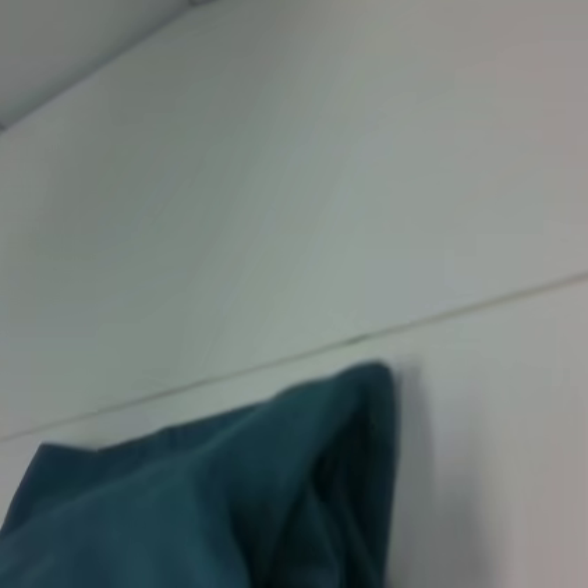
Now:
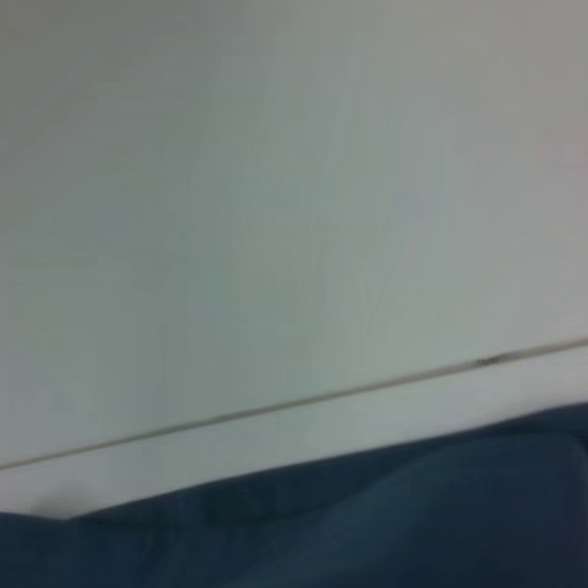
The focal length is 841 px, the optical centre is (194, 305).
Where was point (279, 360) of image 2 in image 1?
[237, 344]
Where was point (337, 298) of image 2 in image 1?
[281, 302]
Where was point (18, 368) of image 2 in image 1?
[88, 355]
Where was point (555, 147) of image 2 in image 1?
[432, 193]
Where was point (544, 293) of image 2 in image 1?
[394, 294]
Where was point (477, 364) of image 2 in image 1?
[346, 342]
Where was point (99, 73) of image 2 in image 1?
[180, 142]
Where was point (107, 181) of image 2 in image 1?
[167, 223]
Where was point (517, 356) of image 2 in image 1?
[369, 336]
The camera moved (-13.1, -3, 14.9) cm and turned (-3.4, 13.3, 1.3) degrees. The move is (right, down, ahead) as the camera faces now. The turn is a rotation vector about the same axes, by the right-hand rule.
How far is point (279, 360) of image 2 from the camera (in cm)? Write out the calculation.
Match in image 1: (237, 344)
Lens distortion: small
Without the rotation = (237, 344) rotated by (3.4, -13.3, -1.3) degrees = (40, 295)
Parallax in x = 40 - 279 = -239 px
Pixels from centre = 40 - 194 = -154 px
Depth = (focal length · move right - pixels from centre · move ahead) / parallax = (841 · (-13.1) - (-154) · 14.9) / (-239) = (-11017.1 - (-2294.6)) / (-239) = -8722.5 / (-239) = 36.5 cm
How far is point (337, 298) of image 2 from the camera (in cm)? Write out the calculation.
Match in image 1: (281, 302)
Lens distortion: small
Without the rotation = (281, 302) rotated by (3.4, -13.3, -1.3) degrees = (84, 252)
Parallax in x = 84 - 337 = -253 px
Pixels from centre = 84 - 194 = -110 px
Depth = (focal length · move right - pixels from centre · move ahead) / parallax = (841 · (-13.1) - (-110) · 14.9) / (-253) = (-11017.1 - (-1639)) / (-253) = -9378.1 / (-253) = 37.1 cm
